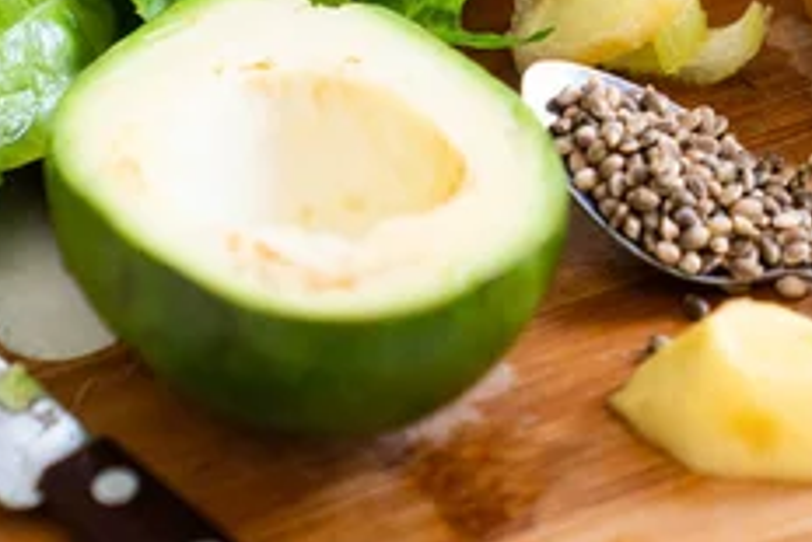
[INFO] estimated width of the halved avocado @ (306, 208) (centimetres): 7.4
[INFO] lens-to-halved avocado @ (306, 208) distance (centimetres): 49.5
